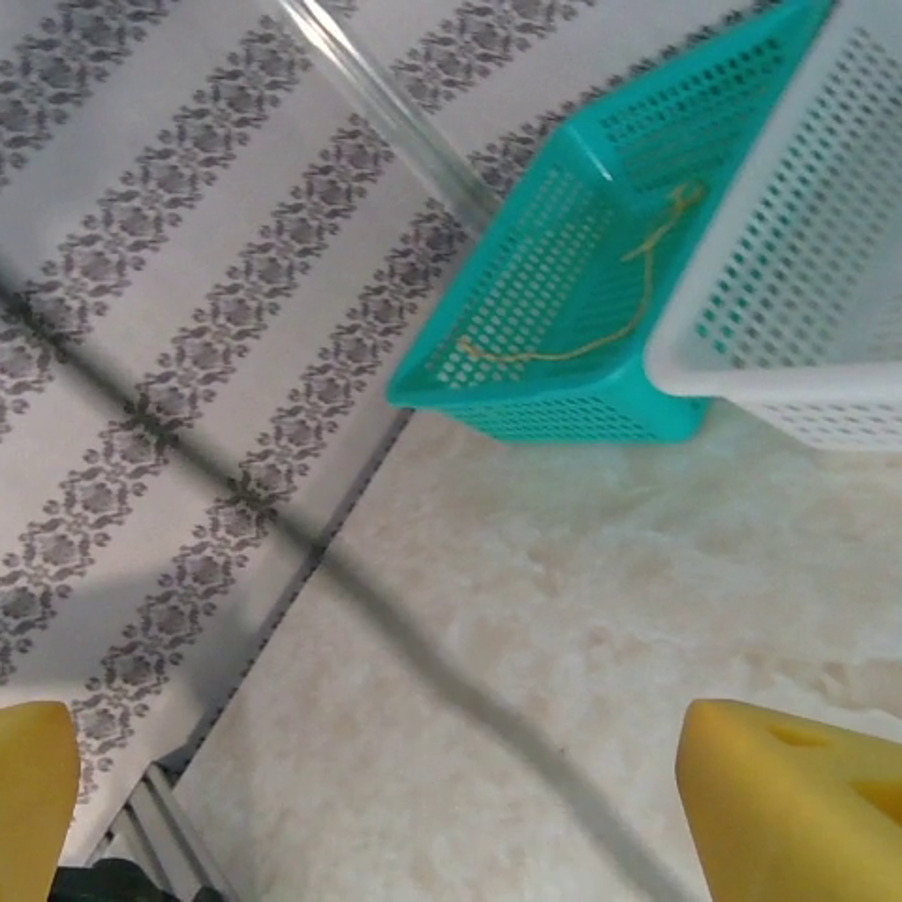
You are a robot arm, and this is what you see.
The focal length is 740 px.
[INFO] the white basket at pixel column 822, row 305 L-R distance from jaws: Right 26 centimetres.
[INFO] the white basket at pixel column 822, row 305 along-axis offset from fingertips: 35 centimetres.
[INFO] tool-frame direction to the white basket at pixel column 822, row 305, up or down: Down.
